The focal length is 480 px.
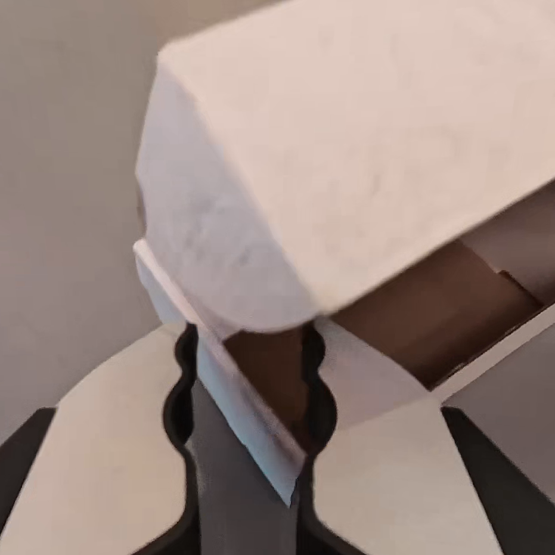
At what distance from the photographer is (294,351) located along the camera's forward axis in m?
0.177

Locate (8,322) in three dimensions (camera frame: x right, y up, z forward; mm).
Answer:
(-129, -24, 223)

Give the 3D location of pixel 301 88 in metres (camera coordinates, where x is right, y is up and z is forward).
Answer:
(0.004, 0.028, 0.083)

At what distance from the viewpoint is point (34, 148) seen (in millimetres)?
296

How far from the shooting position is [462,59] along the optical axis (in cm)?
9.2

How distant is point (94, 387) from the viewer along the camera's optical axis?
0.094 meters

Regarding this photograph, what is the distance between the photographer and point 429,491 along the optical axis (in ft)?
0.236

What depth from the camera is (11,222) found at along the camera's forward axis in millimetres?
261

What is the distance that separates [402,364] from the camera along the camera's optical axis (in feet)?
0.634

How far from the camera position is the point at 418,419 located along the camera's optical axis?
88 millimetres

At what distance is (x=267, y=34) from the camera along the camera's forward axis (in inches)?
3.39
